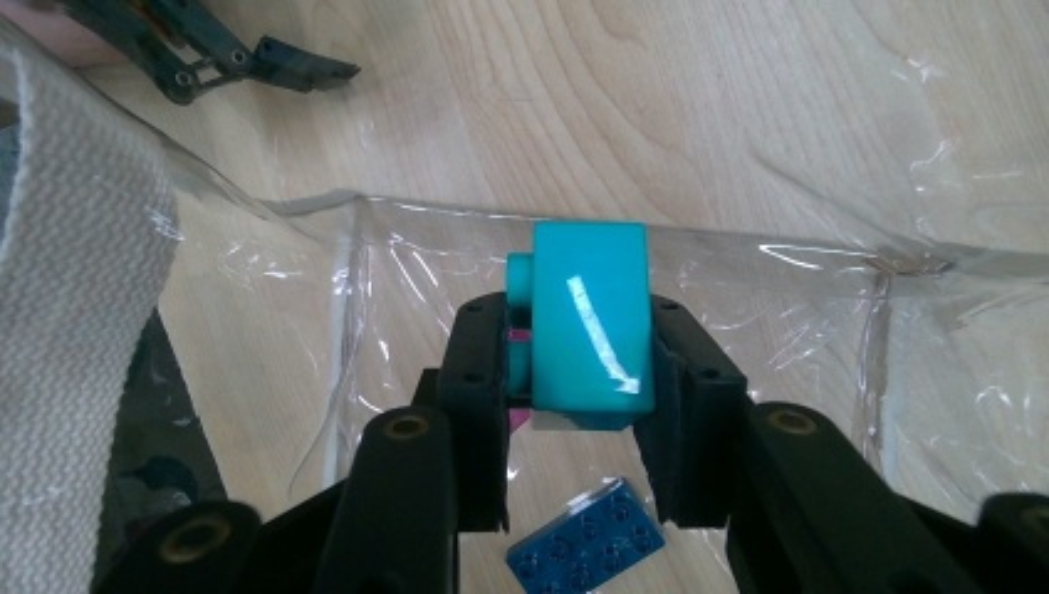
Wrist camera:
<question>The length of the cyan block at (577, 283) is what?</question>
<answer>1.5 inches</answer>
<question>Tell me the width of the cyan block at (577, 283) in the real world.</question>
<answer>0.8 inches</answer>
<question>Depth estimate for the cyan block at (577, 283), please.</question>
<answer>3.8 inches</answer>
